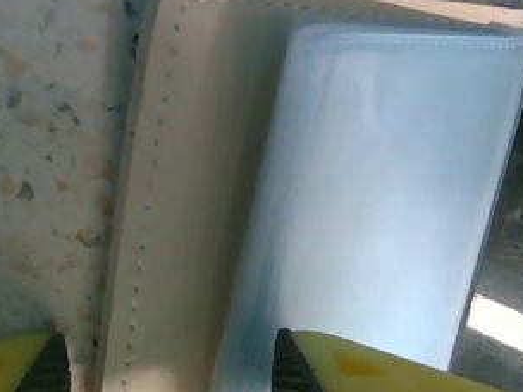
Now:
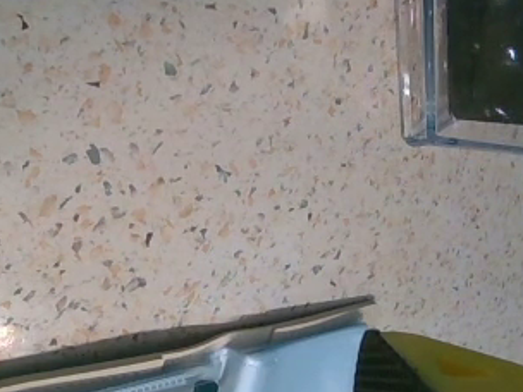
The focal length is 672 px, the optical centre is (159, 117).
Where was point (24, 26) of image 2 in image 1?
out of view
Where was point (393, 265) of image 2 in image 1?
out of view
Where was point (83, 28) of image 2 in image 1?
out of view
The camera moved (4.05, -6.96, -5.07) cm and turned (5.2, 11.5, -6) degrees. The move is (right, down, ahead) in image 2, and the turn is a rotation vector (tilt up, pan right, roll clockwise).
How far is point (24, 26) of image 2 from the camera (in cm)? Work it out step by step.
Same point in image 1: out of view, so can't triangulate
Estimated depth ≈ 13.1 cm
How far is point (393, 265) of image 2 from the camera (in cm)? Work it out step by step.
Same point in image 1: out of view, so can't triangulate
Estimated depth ≈ 23.8 cm
